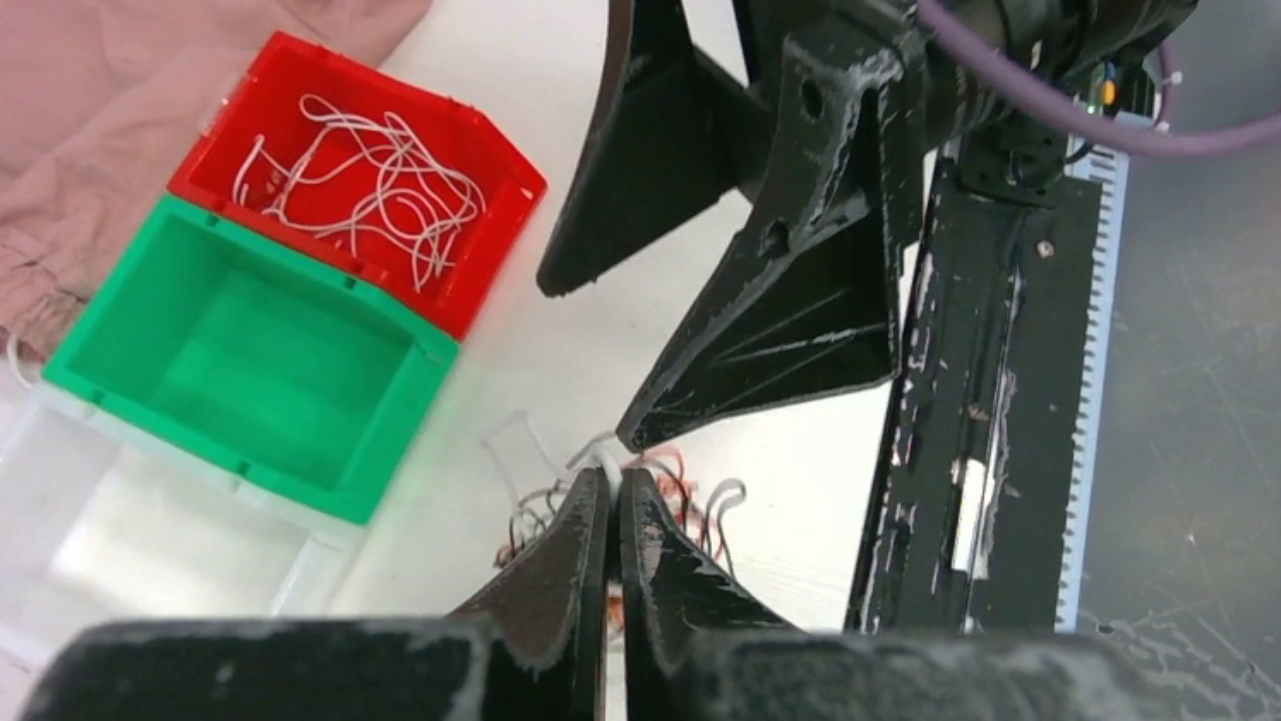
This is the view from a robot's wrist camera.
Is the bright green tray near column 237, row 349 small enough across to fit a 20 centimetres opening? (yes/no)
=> yes
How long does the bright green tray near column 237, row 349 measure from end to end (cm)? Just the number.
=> 18.3
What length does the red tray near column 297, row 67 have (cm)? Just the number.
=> 18.3
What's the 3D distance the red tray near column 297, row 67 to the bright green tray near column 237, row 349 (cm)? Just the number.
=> 18.0
